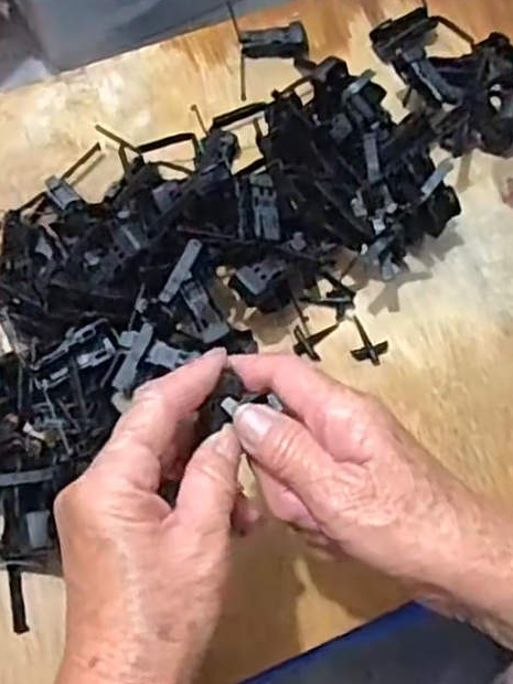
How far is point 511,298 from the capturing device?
497 mm

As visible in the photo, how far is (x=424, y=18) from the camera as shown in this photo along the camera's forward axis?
545mm

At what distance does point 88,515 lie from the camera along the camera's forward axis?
0.29 m

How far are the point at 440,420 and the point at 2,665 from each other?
0.27 metres

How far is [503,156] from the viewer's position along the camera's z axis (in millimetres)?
528

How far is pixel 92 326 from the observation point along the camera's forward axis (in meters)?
0.42

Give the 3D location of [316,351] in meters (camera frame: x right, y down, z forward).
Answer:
(0.036, 0.005, 0.478)

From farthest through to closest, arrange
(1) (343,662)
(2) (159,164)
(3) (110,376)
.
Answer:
(1) (343,662) → (2) (159,164) → (3) (110,376)

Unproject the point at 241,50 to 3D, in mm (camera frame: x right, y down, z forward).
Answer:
(-11, -204, 549)

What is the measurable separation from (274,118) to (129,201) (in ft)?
0.36

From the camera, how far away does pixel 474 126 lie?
513 mm

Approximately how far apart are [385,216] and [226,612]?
239mm

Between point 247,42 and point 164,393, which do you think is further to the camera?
point 247,42

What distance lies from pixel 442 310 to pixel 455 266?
0.104ft

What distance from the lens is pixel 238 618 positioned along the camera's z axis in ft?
1.42

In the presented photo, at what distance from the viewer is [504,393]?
0.47 metres

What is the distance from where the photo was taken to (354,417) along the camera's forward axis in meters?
0.32

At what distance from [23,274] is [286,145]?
0.585 feet

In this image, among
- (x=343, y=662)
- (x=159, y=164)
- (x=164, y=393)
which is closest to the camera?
(x=164, y=393)

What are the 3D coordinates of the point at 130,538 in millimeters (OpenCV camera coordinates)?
(-44, 69, 282)

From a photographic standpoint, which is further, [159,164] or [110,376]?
[159,164]

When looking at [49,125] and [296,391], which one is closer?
[296,391]

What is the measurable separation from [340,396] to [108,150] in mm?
275
